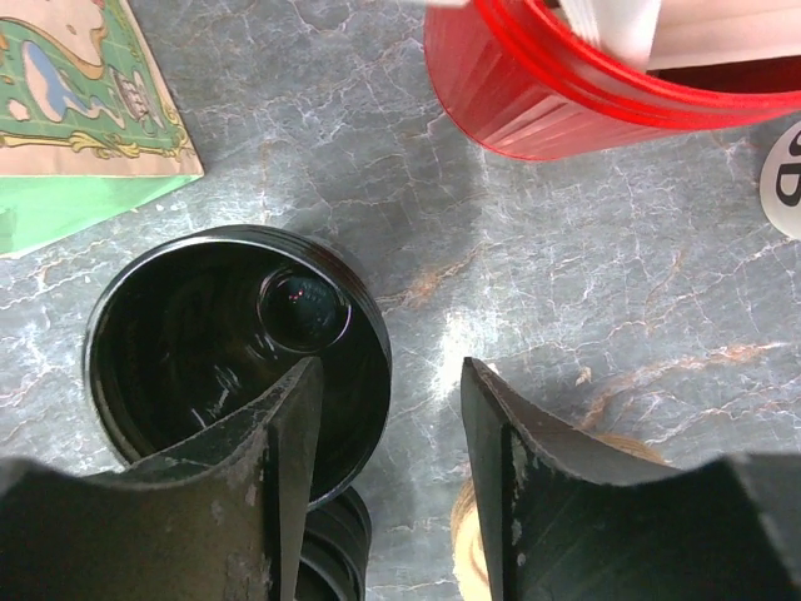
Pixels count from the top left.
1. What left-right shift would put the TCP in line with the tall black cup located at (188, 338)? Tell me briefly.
Maybe 2.9 in left.
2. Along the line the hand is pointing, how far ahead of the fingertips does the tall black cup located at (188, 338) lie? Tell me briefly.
1.0 in.
